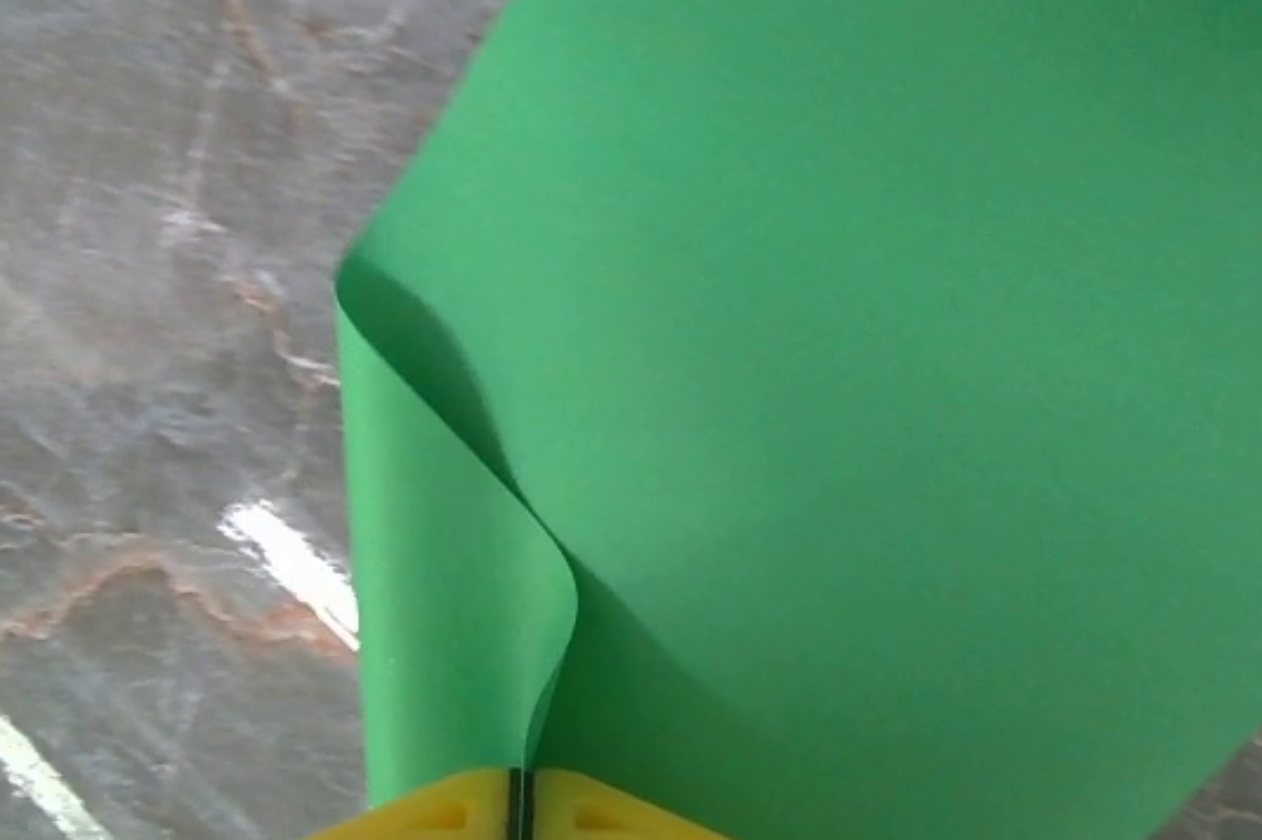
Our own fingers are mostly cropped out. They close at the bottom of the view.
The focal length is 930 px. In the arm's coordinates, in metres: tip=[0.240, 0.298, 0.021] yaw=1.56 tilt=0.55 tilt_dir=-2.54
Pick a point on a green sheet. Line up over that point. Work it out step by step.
Green sheet: pixel (810, 291)
Where the gripper would land: (532, 817)
Offset right in the image: about 0.026 m
Offset up in the image: about 0.051 m
Image right, in the arm's axes = (cos(yaw), sin(yaw)) = (cos(1.56), sin(1.56)) = (0.011, 1.000)
Image up, in the arm's axes = (-sin(yaw), cos(yaw)) = (-1.000, 0.011)
Move = offset right * image right + offset up * image up = 0.026 * (0.011, 1.000) + 0.051 * (-1.000, 0.011) = (-0.051, 0.027) m
Target = tip + move = (0.240, 0.298) + (-0.051, 0.027) = (0.189, 0.325) m
Length of the move = sqrt((-0.051)^2 + 0.027^2) = 0.058 m
Lined up to begin with (within 0.02 m)? 0.058 >= 0.02, so no
